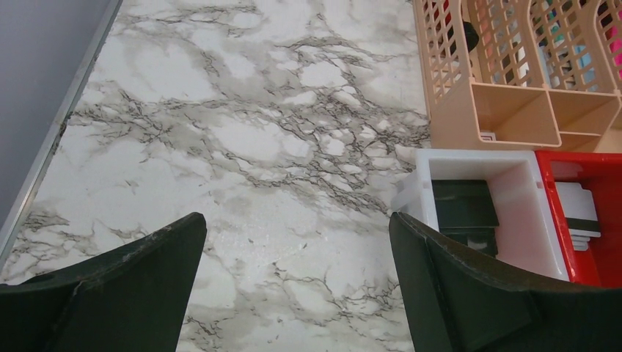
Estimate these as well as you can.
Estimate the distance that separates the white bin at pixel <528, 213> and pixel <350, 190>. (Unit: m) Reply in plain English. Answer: The real-world distance between the white bin at pixel <528, 213> and pixel <350, 190> is approximately 0.172 m.
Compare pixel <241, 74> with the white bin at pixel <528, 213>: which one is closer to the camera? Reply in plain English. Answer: In this photo, of pixel <241, 74> and the white bin at pixel <528, 213>, the one closer to the camera is the white bin at pixel <528, 213>.
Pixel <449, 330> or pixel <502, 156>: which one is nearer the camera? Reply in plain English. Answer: Pixel <449, 330> and pixel <502, 156> differ in depth, and the closer of them is pixel <449, 330>.
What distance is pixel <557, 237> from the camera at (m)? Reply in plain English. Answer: The estimated depth of pixel <557, 237> from the camera is 0.275 m.
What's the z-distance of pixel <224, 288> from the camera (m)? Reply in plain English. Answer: The camera is separated from pixel <224, 288> by 0.306 m.
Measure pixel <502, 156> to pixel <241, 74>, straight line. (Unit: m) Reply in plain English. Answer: In the real scene, pixel <502, 156> and pixel <241, 74> are separated by 0.299 m, point to point.
